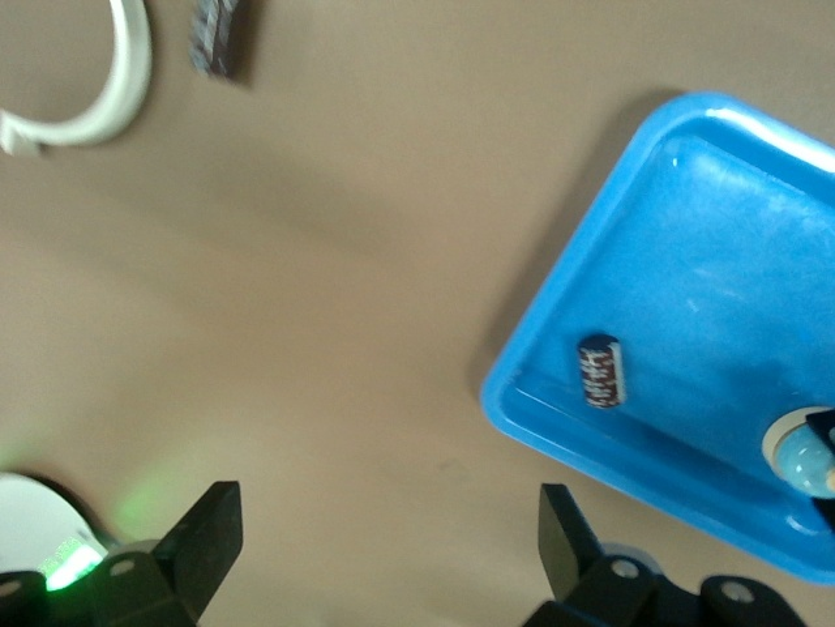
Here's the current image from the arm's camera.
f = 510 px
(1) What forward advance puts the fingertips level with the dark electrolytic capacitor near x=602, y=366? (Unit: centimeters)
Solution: About 19.1 centimeters, forward only.
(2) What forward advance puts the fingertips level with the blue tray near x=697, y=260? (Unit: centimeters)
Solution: About 18.5 centimeters, forward only.
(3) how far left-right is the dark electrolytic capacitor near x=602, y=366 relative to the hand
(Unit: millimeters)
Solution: Roughly 136 millimeters right for the dark electrolytic capacitor near x=602, y=366.
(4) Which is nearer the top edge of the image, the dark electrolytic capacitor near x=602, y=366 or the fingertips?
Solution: The dark electrolytic capacitor near x=602, y=366 is closer to the top edge than the fingertips.
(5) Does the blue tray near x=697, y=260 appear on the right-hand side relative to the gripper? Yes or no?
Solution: Yes
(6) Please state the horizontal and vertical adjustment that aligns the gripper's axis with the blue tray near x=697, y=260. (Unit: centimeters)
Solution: Aligning the claw with the blue tray near x=697, y=260 in the gripper frame takes 19.7 centimeters right and 8.6 centimeters up.
